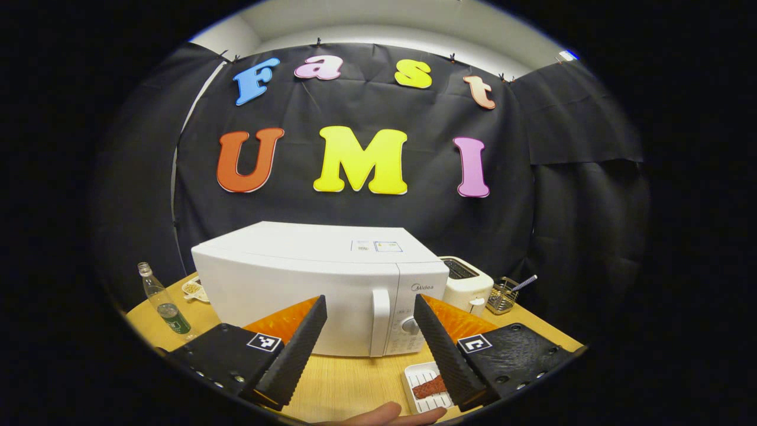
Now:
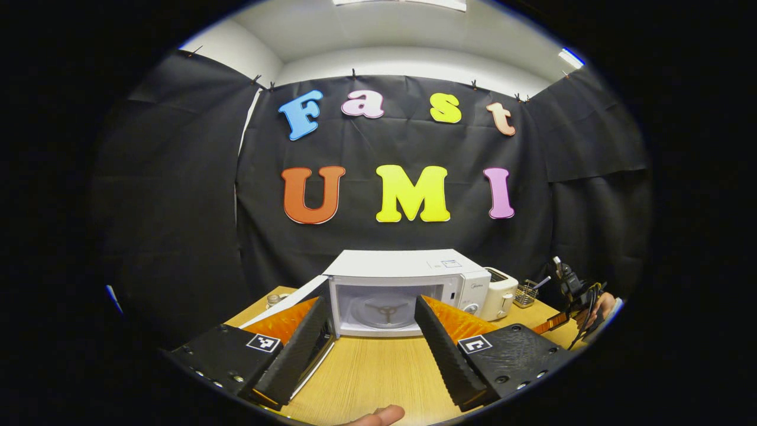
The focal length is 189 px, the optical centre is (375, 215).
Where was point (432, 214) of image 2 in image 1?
[383, 184]
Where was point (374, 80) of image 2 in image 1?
[339, 47]
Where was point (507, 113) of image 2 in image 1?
[487, 88]
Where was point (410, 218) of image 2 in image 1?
[356, 187]
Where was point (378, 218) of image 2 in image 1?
[316, 186]
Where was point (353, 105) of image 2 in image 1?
[308, 68]
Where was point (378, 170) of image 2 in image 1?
[322, 132]
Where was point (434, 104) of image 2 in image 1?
[401, 69]
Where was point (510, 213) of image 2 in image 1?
[484, 191]
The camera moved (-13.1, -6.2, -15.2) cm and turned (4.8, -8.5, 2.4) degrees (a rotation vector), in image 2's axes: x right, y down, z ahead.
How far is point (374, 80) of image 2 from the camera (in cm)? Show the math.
In image 1: (339, 47)
Lens distortion: too large to triangulate
Depth ≈ 83.9 cm
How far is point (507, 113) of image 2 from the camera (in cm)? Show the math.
In image 1: (487, 88)
Lens distortion: too large to triangulate
Depth ≈ 79.2 cm
